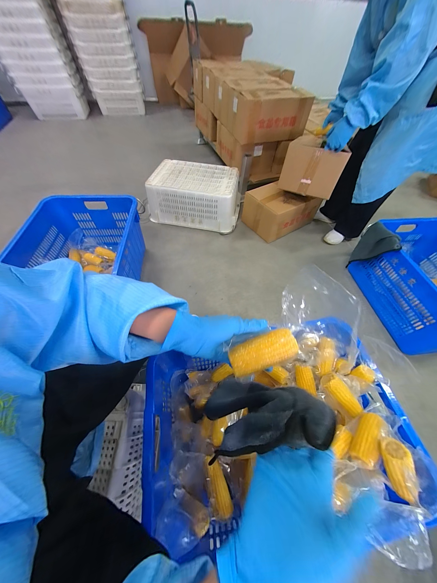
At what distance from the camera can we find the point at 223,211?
116.1 cm

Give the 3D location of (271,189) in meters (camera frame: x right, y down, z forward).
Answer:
(0.345, -0.658, 1.193)

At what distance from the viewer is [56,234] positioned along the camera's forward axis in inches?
35.76

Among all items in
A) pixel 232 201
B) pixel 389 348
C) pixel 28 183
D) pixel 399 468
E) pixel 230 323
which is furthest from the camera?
pixel 28 183

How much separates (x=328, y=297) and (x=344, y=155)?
0.980m

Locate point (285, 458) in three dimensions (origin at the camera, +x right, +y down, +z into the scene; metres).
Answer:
(0.079, 0.194, 0.215)

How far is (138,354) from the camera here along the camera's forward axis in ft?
0.962

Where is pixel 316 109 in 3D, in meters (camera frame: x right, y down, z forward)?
(0.996, -1.852, 1.872)

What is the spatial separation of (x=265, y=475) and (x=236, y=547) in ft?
0.195

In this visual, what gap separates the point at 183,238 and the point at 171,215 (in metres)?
0.193

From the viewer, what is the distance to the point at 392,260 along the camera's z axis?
0.822 m

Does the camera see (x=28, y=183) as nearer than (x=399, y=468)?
No

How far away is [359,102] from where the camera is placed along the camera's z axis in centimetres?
72.1

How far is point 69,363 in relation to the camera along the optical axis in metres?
0.288

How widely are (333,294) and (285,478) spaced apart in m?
0.225

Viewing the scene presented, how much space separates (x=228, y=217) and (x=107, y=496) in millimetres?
1241

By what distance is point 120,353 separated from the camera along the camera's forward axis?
269 mm

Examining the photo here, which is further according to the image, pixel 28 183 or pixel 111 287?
pixel 28 183

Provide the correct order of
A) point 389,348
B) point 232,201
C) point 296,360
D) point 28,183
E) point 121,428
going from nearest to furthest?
point 389,348, point 121,428, point 296,360, point 232,201, point 28,183

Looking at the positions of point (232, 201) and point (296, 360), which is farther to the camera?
point (232, 201)

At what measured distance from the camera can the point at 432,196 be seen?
180.1 centimetres

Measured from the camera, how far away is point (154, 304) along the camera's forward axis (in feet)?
0.847

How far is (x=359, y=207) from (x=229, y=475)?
153.9cm
